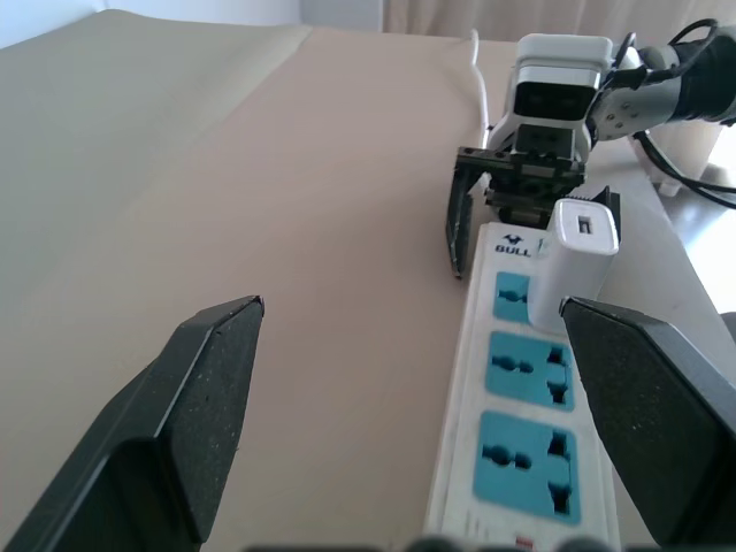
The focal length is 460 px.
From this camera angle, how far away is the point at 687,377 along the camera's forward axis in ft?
0.215

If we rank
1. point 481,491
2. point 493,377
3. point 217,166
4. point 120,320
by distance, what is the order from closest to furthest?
point 481,491, point 493,377, point 120,320, point 217,166

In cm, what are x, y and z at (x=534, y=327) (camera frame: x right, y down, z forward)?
(7.5, 2.2, 20.3)

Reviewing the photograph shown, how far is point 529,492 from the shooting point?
15.0cm

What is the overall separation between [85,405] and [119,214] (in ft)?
0.530

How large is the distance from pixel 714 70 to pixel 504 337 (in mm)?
281

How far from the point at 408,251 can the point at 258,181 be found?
0.144 meters

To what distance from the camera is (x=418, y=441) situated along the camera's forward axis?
0.645 ft

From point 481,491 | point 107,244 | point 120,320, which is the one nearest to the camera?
point 481,491

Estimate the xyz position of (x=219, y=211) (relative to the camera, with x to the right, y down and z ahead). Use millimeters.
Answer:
(-106, -48, 326)

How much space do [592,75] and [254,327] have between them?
0.743ft

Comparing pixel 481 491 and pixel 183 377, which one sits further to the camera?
pixel 481 491

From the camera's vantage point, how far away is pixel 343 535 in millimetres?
168

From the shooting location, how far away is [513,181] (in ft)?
0.958

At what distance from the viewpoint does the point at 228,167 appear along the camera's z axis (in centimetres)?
37.5

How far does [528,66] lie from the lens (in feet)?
0.792

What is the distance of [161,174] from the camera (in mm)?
363

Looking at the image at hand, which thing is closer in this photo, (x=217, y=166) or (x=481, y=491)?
(x=481, y=491)

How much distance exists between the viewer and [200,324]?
0.259ft

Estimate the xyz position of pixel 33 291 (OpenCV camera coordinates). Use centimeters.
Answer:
(-19.3, 0.8, 26.0)

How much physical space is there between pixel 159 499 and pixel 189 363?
1.9cm

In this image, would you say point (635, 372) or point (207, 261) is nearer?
point (635, 372)

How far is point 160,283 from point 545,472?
0.735ft
